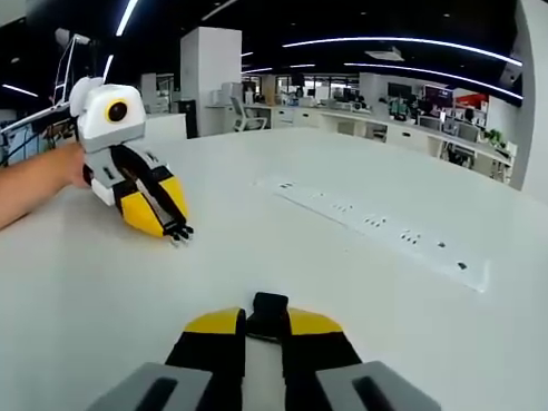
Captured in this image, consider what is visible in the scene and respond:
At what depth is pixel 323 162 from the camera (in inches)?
16.79

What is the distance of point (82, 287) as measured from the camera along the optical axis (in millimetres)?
123

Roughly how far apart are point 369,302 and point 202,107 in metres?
4.763

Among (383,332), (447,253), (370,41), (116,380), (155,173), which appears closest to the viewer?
(116,380)

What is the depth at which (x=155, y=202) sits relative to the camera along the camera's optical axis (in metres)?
0.220

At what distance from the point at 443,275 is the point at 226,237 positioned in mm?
186

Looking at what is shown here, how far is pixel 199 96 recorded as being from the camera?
410.4cm

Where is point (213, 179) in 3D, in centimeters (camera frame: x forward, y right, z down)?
(32.7, -8.6, -3.7)

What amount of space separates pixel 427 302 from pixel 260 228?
0.151 meters

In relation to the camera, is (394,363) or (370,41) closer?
(394,363)

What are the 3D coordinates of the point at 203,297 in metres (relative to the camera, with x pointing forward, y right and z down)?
(0.133, -0.043, 0.057)

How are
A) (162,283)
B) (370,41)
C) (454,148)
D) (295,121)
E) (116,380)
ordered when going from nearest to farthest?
(116,380), (162,283), (295,121), (454,148), (370,41)

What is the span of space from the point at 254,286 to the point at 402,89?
5336 millimetres

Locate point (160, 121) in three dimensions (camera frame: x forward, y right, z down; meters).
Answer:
(1.741, -0.949, -0.716)

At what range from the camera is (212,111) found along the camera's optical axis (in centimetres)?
430.9

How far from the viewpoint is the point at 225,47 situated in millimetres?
3988

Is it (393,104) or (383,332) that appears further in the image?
(393,104)

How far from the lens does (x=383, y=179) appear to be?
34.6 cm

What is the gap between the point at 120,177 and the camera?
0.193 m

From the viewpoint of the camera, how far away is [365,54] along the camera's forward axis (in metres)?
4.234

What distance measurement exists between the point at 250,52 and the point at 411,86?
3.769 metres

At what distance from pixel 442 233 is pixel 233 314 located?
0.739 ft

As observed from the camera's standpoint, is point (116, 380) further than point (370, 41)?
No
